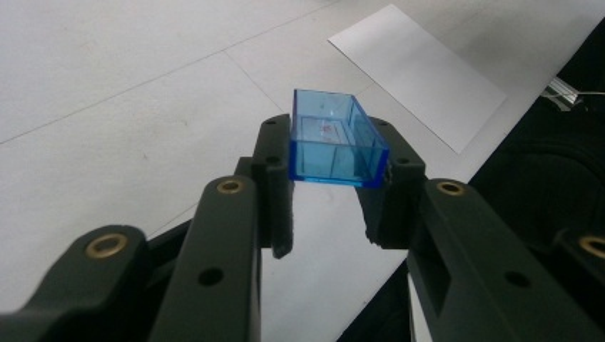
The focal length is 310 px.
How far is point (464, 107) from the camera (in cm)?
27.1
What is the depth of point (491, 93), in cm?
29.0
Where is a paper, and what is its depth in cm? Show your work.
Location: (440, 89)
Opposite edges: (362, 21), (482, 124)
Size in pixels = sqrt((482 - 362)^2 + (124 - 21)^2) = 158 px
Actual size ≈ 14.5 cm
Distance = focal length * actual size / size in pixels = 310 * 14.5 / 158 = 28.4 cm
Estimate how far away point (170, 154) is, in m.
0.188
